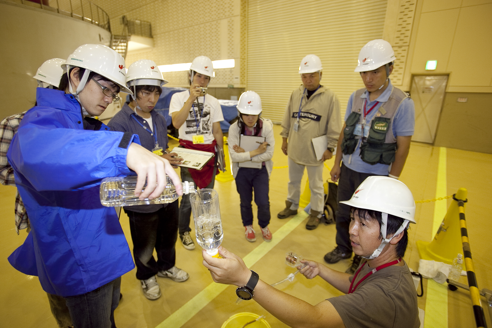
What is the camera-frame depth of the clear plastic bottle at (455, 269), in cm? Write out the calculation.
Opposite edges: (461, 254), (452, 280)
True size across the view ≈ 32.6 cm
Apparent size = sqrt((461 - 452)^2 + (280 - 254)^2) = 28 px
Focal length ≈ 230 px
Distance from the camera = focal length * true size / apparent size = 230 * 32.6 / 28 = 267.8 cm
